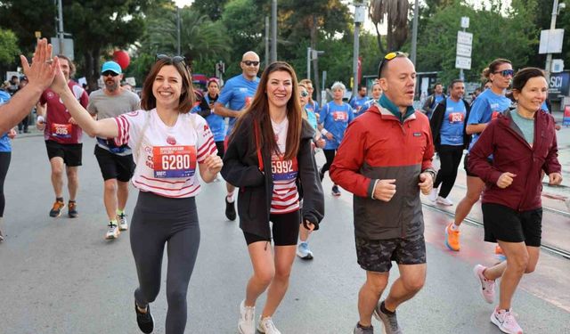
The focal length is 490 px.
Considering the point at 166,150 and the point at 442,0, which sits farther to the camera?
the point at 442,0

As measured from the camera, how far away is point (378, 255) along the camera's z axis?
301 cm

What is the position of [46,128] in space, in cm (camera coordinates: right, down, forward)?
(-310, -50, 631)

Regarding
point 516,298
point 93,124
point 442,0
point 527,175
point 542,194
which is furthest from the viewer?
point 442,0

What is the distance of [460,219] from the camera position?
529 cm

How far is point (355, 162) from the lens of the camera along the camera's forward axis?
9.91 ft

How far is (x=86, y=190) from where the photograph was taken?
27.6 ft

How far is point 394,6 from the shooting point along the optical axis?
3859cm

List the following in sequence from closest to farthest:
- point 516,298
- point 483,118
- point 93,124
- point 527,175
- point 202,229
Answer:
point 93,124, point 527,175, point 516,298, point 483,118, point 202,229

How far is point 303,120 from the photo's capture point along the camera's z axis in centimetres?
341

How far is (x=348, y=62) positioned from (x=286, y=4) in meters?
7.95

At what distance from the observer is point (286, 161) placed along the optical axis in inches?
128

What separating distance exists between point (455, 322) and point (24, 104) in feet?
10.4

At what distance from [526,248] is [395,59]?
1.70 metres

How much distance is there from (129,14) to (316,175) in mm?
32109

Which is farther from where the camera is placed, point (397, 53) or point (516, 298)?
point (516, 298)

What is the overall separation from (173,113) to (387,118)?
1377 mm

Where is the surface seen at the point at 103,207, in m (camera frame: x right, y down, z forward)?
(-2.69, 0.59, 7.19)

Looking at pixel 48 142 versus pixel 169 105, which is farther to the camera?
pixel 48 142

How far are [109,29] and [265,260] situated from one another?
100ft

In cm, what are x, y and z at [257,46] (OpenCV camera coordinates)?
(-287, -1272, 5131)

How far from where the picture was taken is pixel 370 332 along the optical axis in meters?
3.19

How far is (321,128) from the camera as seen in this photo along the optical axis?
7.97 m
